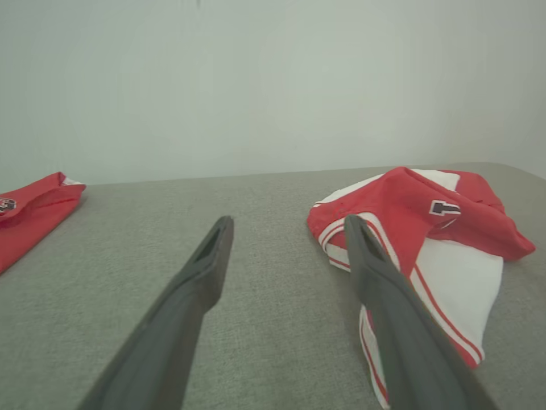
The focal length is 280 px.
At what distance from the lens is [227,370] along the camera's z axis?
0.179 m

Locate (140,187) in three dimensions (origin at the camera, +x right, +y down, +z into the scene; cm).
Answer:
(-18.2, -2.5, 38.8)

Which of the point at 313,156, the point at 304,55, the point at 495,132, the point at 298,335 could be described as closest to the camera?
the point at 298,335

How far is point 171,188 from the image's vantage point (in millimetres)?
384

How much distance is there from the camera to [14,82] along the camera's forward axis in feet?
1.439

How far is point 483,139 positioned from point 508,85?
148mm

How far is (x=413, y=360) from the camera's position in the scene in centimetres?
6.0

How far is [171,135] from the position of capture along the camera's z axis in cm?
53.7

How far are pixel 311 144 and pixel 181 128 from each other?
275mm

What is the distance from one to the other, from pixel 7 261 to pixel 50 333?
0.324 feet

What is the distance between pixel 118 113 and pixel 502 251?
1.942 ft

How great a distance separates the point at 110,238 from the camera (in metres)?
0.281

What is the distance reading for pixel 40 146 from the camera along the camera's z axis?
492 mm

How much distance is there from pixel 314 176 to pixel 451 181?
0.201 metres

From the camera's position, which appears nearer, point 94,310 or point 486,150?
point 94,310

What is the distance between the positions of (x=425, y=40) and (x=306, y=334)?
2.142 feet

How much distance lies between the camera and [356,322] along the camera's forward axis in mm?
210

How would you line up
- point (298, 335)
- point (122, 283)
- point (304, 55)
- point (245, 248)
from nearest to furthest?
point (298, 335) < point (122, 283) < point (245, 248) < point (304, 55)

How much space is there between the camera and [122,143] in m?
0.523

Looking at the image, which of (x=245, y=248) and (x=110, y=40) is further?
(x=110, y=40)

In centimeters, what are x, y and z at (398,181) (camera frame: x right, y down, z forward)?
(10.3, -1.9, 22.4)

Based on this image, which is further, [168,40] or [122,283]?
[168,40]

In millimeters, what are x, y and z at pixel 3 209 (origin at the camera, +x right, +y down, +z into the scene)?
(-276, 4, 284)
